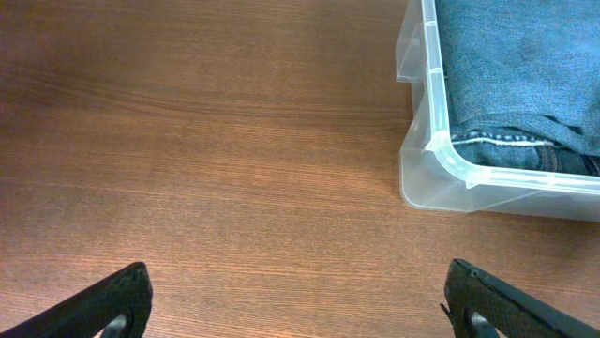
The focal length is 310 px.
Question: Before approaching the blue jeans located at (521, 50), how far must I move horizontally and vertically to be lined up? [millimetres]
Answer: Right: 187 millimeters, up: 51 millimeters

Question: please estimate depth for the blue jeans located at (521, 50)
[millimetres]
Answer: 254 millimeters

